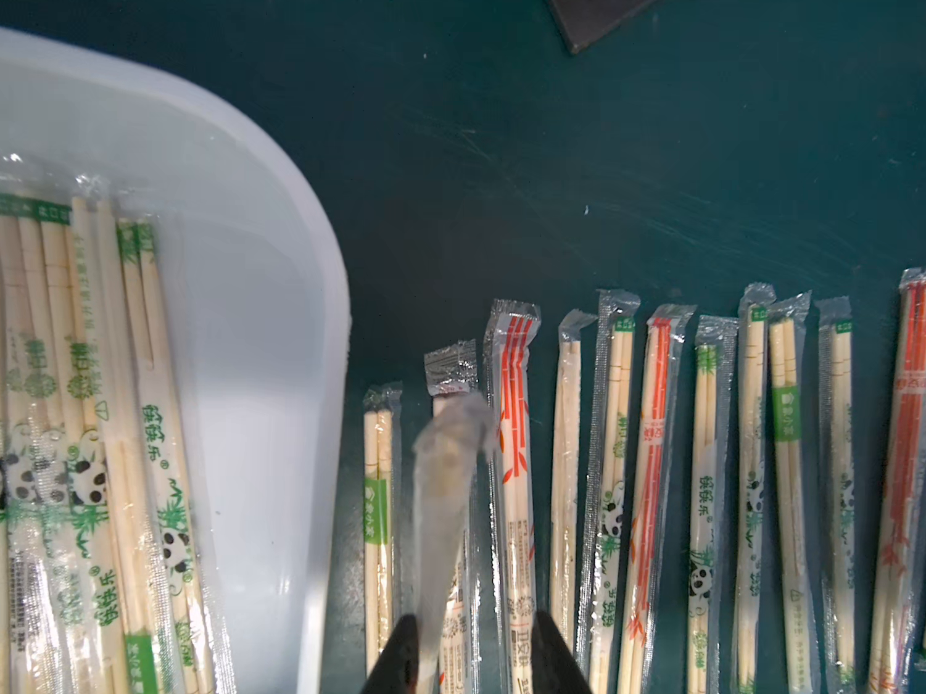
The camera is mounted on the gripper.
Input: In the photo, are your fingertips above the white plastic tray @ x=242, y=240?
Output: no
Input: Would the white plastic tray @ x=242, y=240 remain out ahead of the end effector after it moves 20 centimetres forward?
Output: no
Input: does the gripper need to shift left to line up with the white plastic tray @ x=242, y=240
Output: yes
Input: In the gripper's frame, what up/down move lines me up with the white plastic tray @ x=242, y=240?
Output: 5.9 centimetres up
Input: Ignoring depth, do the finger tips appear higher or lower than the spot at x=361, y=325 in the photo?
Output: lower
